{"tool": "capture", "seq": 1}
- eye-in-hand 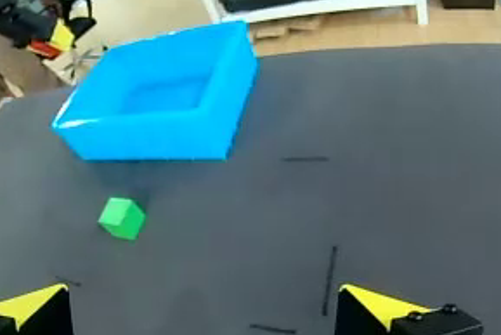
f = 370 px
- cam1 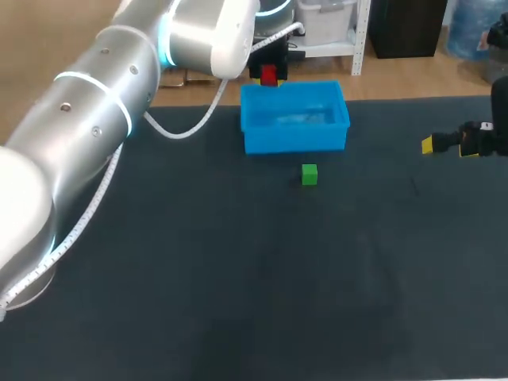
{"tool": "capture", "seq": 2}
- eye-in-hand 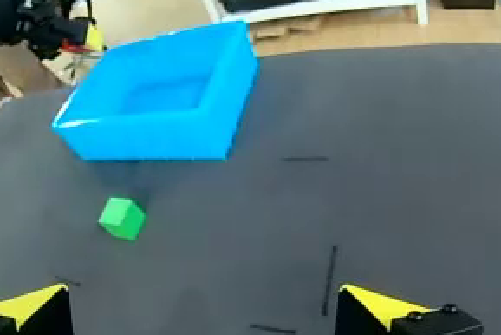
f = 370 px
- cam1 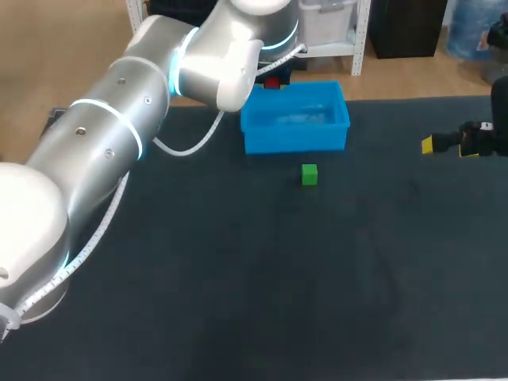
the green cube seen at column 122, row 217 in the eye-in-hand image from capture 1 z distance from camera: 34.8 centimetres.
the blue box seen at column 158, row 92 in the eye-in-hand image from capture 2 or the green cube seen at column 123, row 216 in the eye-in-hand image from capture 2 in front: The green cube.
